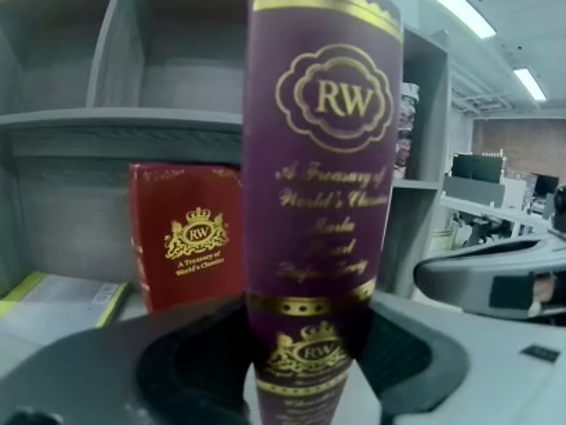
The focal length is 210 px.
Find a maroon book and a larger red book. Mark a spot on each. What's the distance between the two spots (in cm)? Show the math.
Maroon book: at (323, 82), depth ≈ 4.8 cm
Larger red book: at (185, 207), depth ≈ 26.1 cm
Difference in the image plane ≈ 17.5 cm
Depth difference = 26.1 - 4.8 = 21.3 cm
Total distance = √(difference in the image plane² + depth difference²) = √(17.5² + 21.3²) = 27.6 cm
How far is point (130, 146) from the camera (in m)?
0.277
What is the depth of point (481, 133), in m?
4.210
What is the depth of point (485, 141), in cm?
412.2
